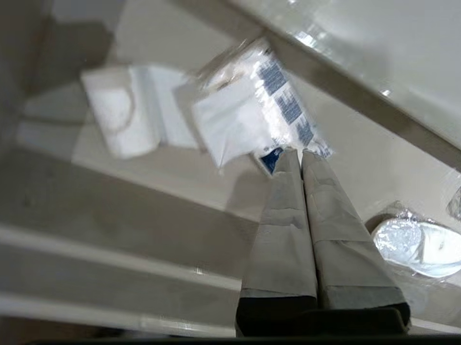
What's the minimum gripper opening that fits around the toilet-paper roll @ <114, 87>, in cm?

6 centimetres.

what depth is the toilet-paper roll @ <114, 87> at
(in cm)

37 centimetres.

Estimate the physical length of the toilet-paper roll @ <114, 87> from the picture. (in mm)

111 millimetres.

